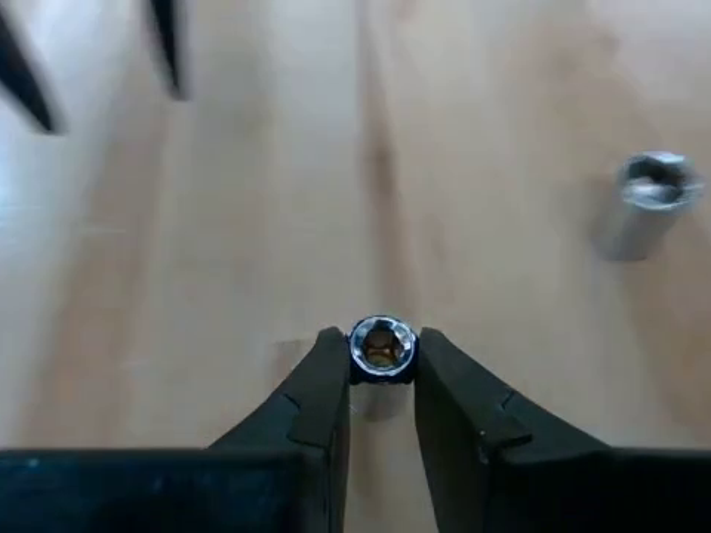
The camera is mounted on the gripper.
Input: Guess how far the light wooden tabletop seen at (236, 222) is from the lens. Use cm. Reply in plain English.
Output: Measured from the camera, the light wooden tabletop seen at (236, 222) is 16.7 centimetres away.
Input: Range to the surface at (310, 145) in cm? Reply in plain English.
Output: The z-distance from the camera to the surface at (310, 145) is 18.2 centimetres.
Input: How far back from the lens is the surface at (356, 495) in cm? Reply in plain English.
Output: Measured from the camera, the surface at (356, 495) is 12.0 centimetres away.
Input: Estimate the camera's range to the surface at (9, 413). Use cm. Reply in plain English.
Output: The range from the camera to the surface at (9, 413) is 14.0 centimetres.
